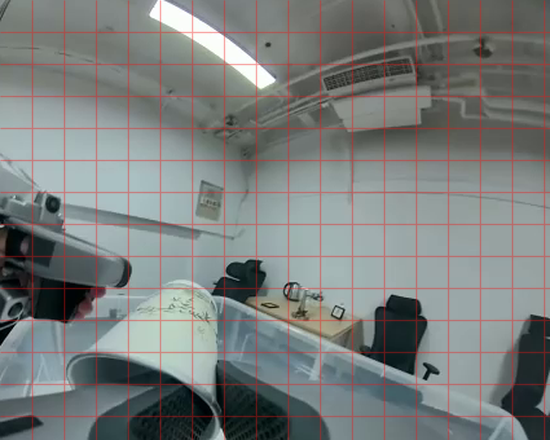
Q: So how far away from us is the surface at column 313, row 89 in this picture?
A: 2.42 meters
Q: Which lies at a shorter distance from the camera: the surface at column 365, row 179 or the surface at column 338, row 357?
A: The surface at column 338, row 357
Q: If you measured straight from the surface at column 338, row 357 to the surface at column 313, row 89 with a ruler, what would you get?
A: 2.86 meters
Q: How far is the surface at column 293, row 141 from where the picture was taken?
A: 3.18 meters
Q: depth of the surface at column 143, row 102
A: 2.00 meters
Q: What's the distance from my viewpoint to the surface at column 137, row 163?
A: 1.97 meters
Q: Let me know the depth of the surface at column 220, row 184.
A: 3.05 meters
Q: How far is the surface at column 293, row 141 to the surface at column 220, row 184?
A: 1.32 meters
